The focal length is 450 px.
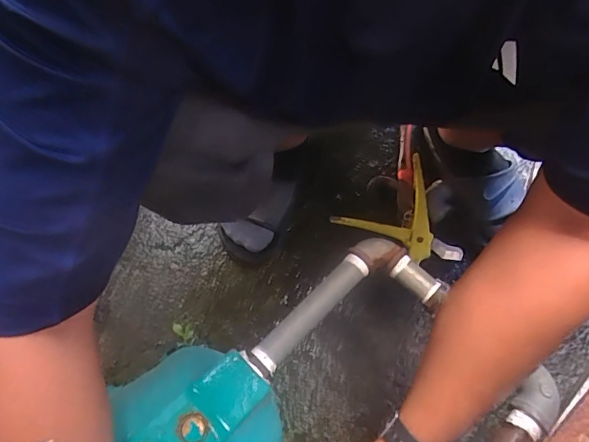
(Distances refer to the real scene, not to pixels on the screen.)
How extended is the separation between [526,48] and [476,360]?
0.753 feet

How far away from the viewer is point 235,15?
241 mm

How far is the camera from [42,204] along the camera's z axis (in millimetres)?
230

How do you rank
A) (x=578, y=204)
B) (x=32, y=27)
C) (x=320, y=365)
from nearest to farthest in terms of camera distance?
1. (x=32, y=27)
2. (x=578, y=204)
3. (x=320, y=365)

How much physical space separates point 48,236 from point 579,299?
0.351 meters

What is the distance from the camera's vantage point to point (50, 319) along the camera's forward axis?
0.254 metres

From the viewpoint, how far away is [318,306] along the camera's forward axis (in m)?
0.416

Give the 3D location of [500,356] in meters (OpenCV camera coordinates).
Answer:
(0.158, 0.104, 0.342)

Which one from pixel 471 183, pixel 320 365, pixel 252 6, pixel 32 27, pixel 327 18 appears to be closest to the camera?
pixel 32 27

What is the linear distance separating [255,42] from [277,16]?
0.063 ft

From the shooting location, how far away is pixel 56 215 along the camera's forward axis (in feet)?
0.763

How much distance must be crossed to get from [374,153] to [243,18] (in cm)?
53.7

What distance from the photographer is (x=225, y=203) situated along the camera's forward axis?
38.7cm

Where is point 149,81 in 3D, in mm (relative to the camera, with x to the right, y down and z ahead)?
(-78, -74, 238)

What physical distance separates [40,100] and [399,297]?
1.790 ft

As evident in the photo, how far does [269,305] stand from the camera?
642mm

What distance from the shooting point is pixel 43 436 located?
0.256 m

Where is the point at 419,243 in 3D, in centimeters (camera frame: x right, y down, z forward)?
(18.7, 3.3, 66.5)

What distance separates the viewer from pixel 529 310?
0.335 meters

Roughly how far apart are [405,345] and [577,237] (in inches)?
13.91

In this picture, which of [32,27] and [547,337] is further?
[547,337]

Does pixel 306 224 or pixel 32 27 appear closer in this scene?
pixel 32 27

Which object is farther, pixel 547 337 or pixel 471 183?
pixel 471 183
